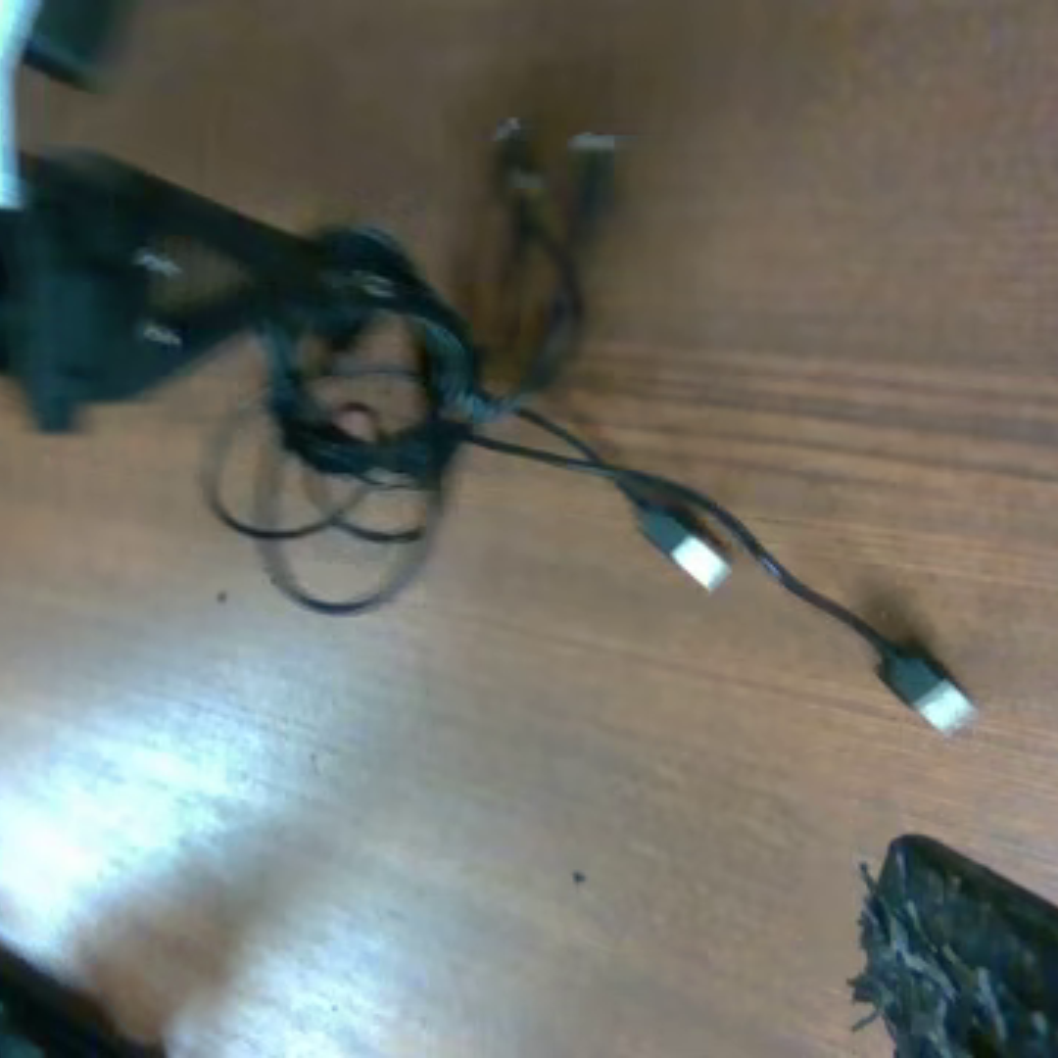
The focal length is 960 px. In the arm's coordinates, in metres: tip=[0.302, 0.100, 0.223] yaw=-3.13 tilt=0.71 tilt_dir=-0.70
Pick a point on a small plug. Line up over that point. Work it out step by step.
Small plug: pixel (912, 674)
Where the gripper would land: (841, 651)
Error right in the picture ≈ 0.019 m
Error up in the picture ≈ -0.005 m
Picture right, in the arm's axes = (cos(yaw), sin(yaw)) = (cos(-3.13), sin(-3.13)) = (-1.000, -0.012)
Picture up, in the arm's axes = (-sin(yaw), cos(yaw)) = (0.012, -1.000)
Move = error right × picture right + error up × picture up = 0.019 × (-1.000, -0.012) + (-0.005) × (0.012, -1.000) = (-0.019, 0.005) m
Goal = tip + move = (0.302, 0.100) + (-0.019, 0.005) = (0.283, 0.105) m
Length of the move = √((-0.019)² + 0.005²) = 0.01965 m
Lined up before moving (within 0.02 m)? 0.01965 < 0.02, so yes
